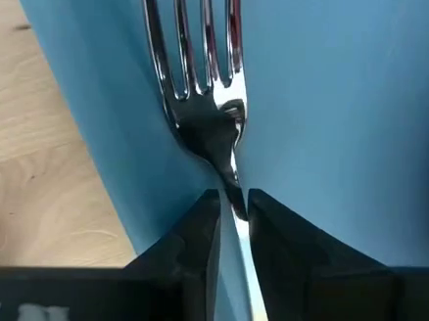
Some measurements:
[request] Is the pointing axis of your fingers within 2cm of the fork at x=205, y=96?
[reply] no
